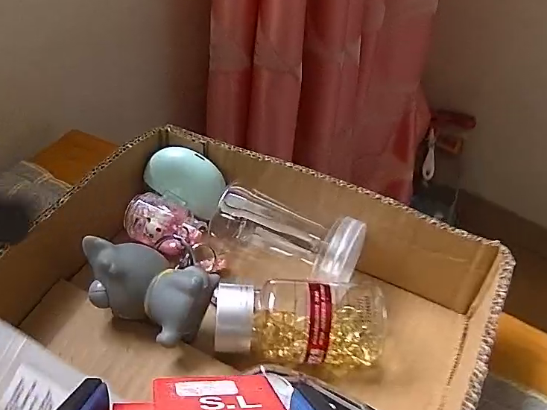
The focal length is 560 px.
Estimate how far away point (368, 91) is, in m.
0.834
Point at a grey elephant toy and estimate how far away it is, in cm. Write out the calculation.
Position in the image: (134, 281)
Opposite edges: (91, 268), (203, 315)
Size in pixels = √((203 − 91)² + (315 − 268)²) = 121 px
Physical size ≈ 6.8 cm
Distance = focal length × physical size / size in pixels = 560 × 6.8 / 121 = 31.5 cm
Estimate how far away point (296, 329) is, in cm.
28.9
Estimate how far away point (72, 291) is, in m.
0.347
